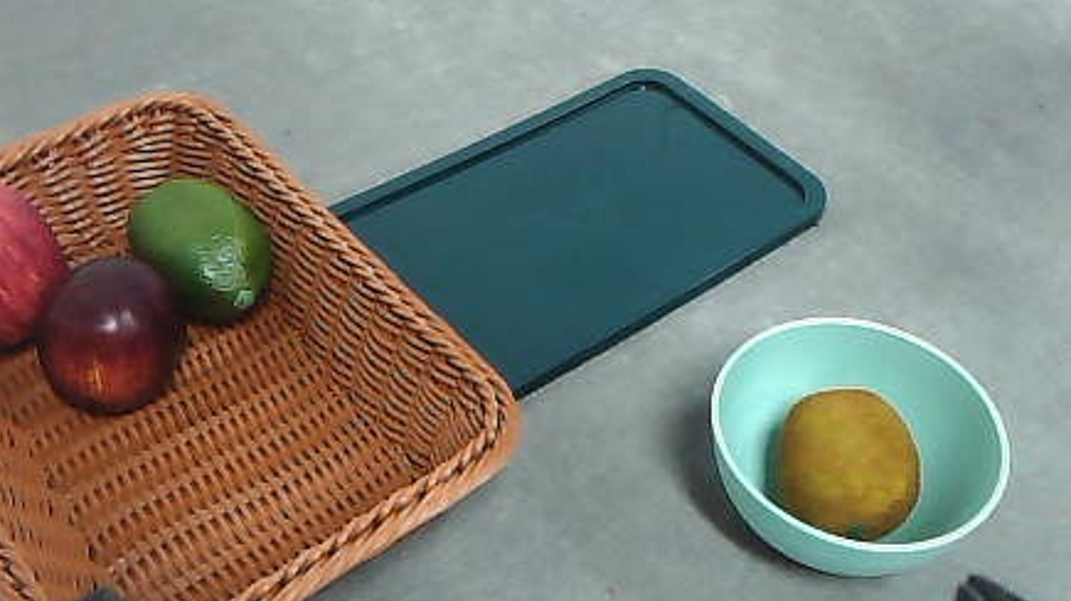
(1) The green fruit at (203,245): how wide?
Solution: About 1.9 inches
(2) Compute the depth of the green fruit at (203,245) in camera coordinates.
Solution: About 19.9 inches
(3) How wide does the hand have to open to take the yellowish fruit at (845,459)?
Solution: About 2.3 inches
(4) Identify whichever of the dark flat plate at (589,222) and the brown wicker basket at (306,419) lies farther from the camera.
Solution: The dark flat plate
